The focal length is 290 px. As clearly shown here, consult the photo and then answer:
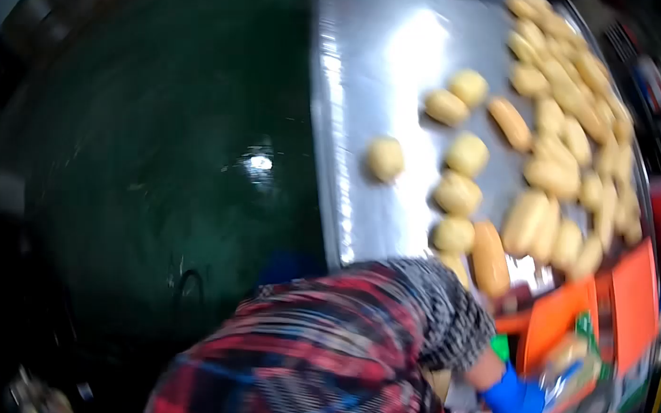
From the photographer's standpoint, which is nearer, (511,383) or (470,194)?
(511,383)

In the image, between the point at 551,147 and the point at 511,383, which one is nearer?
the point at 511,383

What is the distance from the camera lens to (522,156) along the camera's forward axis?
0.575 meters

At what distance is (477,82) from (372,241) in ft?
1.439

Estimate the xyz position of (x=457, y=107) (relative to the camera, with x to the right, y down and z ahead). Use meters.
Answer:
(0.262, -0.211, 0.545)

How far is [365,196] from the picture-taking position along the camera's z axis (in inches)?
22.43

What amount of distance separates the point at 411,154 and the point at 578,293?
4.836ft

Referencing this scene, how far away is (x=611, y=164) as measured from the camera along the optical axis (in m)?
0.533

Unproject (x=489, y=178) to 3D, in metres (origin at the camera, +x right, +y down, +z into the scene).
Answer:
(0.353, -0.064, 0.581)

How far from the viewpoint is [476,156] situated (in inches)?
21.27

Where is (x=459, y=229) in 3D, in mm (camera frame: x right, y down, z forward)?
(243, 44, 515)

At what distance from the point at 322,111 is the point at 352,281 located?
43.5 cm

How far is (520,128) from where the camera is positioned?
56.8cm

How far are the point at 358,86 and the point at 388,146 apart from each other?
21.6 centimetres

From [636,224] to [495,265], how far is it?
0.585m

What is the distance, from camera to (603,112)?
0.568 metres

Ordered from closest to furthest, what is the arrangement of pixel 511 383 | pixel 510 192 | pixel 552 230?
pixel 511 383 < pixel 552 230 < pixel 510 192

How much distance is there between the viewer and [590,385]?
309 millimetres

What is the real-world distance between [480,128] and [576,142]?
284 mm

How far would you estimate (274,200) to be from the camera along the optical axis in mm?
1445

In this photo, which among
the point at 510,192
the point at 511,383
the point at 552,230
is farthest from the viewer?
the point at 510,192

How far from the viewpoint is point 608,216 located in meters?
0.519
